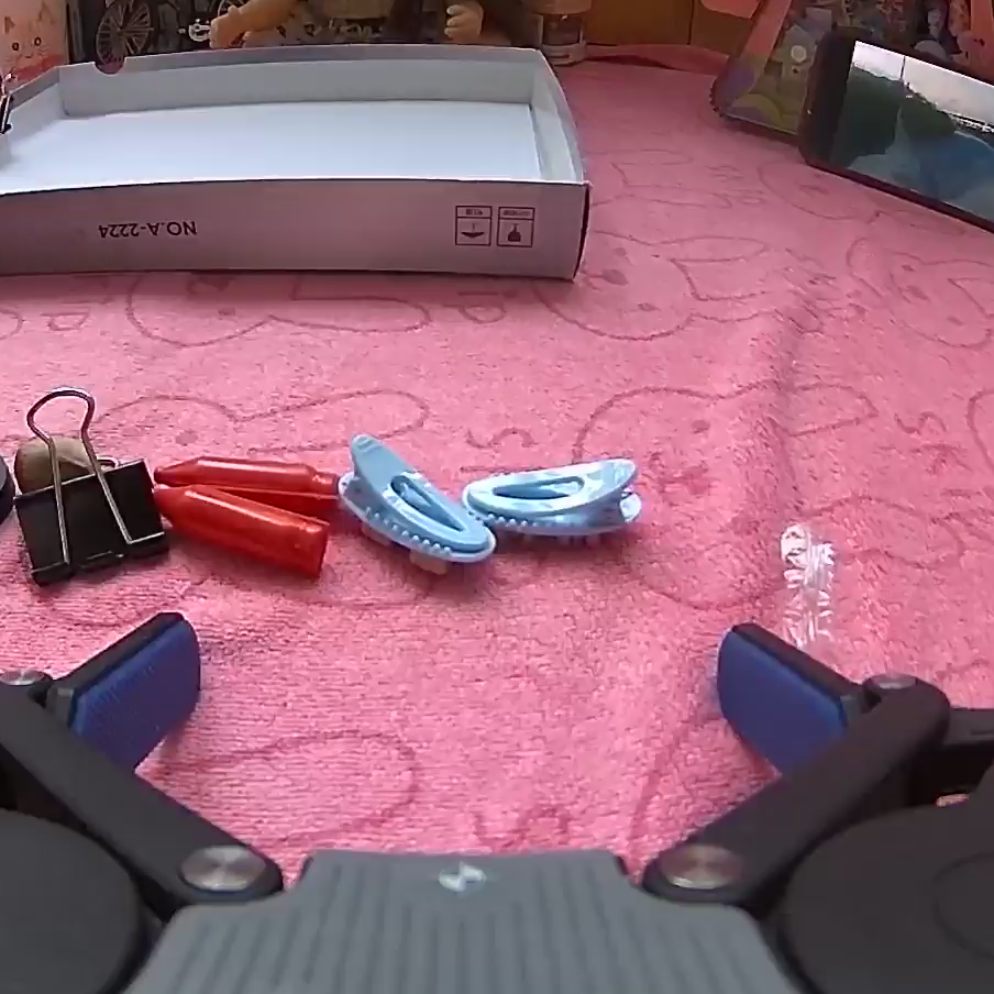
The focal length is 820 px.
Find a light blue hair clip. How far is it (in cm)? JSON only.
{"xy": [398, 506], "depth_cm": 17.7}
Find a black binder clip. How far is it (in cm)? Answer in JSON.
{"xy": [87, 521], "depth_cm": 17.2}
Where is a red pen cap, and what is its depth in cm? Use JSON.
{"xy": [276, 536], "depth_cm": 17.2}
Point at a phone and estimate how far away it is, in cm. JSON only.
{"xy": [972, 148], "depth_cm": 35.5}
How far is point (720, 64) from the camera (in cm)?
55.7
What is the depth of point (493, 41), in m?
0.490
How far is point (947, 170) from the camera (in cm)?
36.5
